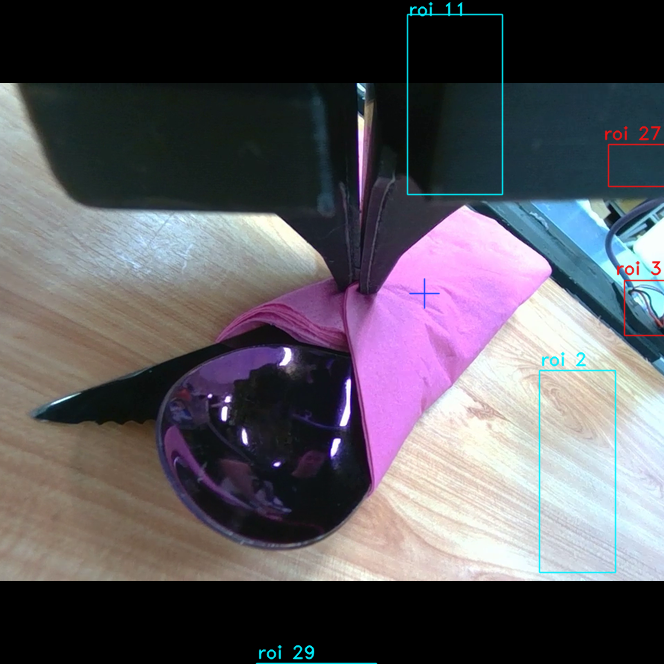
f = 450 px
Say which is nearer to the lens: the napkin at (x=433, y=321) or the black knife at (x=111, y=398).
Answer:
the black knife
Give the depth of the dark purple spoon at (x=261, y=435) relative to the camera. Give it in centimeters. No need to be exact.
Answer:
9 cm
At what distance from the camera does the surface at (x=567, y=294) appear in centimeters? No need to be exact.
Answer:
34 cm
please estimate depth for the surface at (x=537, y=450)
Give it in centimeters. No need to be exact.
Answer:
16 cm
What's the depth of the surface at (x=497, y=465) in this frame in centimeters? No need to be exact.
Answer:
14 cm
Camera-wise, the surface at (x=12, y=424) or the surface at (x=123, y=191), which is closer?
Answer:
the surface at (x=123, y=191)
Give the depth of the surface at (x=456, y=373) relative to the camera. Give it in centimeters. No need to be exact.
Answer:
15 cm
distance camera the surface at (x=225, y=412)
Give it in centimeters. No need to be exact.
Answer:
9 cm
